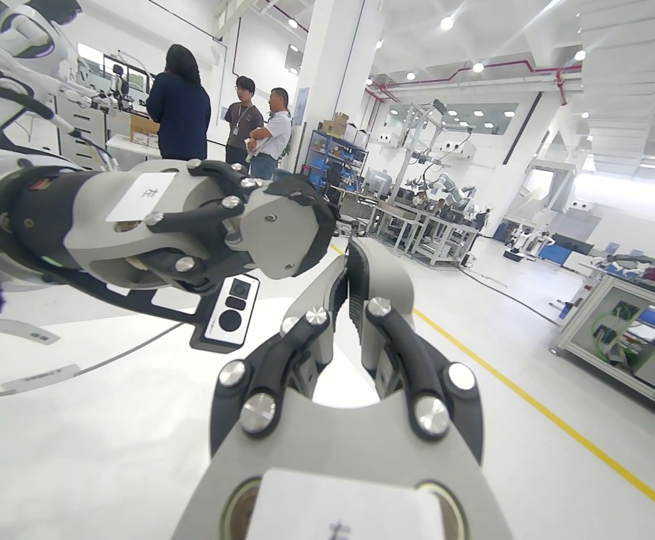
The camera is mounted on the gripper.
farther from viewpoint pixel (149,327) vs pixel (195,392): pixel (149,327)
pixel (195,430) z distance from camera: 11.8 inches
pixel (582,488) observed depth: 43.8 inches
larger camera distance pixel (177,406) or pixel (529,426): pixel (529,426)
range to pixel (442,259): 159.6 inches
